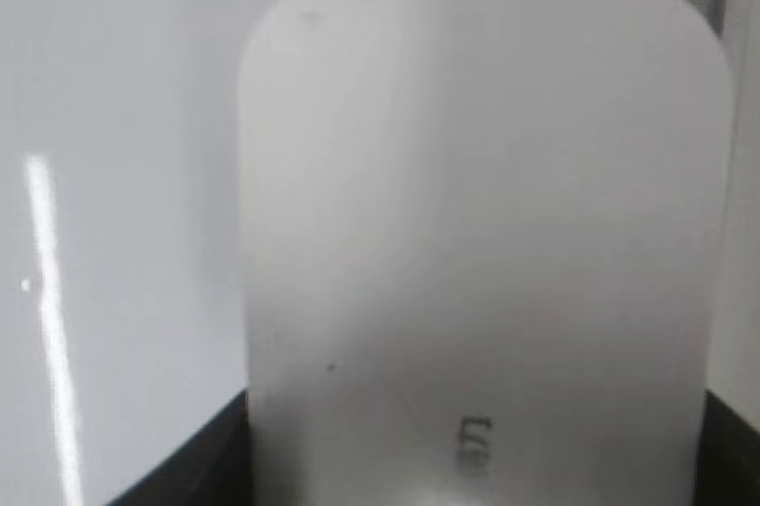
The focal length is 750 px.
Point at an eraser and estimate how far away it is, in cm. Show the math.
Pixel: (472, 244)
Edge pixels: (247, 320), (708, 320)
Span in the image = 708 - 247 = 461 px
Actual span ~ 5.8 cm
Distance from the camera = focal length * actual span / span in the image = 750 * 5.8 / 461 = 9.4 cm
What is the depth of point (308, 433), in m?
0.098
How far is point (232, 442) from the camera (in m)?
0.096
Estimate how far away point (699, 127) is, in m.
0.090
